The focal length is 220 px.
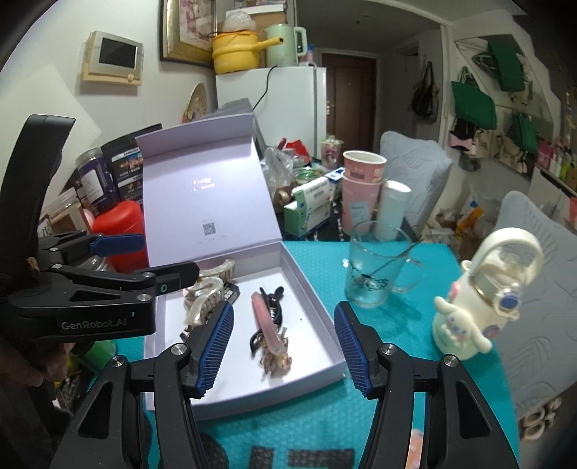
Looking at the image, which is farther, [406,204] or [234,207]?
[406,204]

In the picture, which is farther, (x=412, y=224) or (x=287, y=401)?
(x=412, y=224)

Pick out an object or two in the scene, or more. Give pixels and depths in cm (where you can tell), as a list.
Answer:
- white cartoon-dog bottle (476, 299)
- red canister (120, 231)
- pink bar clip (265, 321): 25.3 cm
- small beige clip (276, 362): 23.9 cm
- black clip (272, 301): 30.9 cm
- open lilac box (310, 299): 28.6 cm

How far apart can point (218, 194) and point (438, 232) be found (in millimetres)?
1990

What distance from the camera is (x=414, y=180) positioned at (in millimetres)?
584

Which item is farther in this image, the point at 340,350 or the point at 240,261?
the point at 240,261

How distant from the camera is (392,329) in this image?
0.908ft

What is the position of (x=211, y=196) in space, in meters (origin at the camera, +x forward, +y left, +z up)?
(0.353, 0.122, 0.083)

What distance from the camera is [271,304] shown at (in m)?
0.307

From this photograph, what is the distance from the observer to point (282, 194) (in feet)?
1.688

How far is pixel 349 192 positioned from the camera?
0.418 metres

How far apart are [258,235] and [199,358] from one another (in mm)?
288

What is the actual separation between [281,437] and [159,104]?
3.000 ft

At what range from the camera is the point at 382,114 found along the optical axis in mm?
2842

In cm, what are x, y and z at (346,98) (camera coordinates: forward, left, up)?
(303.1, -105.4, 248.3)

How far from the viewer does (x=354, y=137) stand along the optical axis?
11.254 ft

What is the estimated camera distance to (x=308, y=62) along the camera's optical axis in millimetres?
794

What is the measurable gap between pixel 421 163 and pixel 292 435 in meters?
0.741
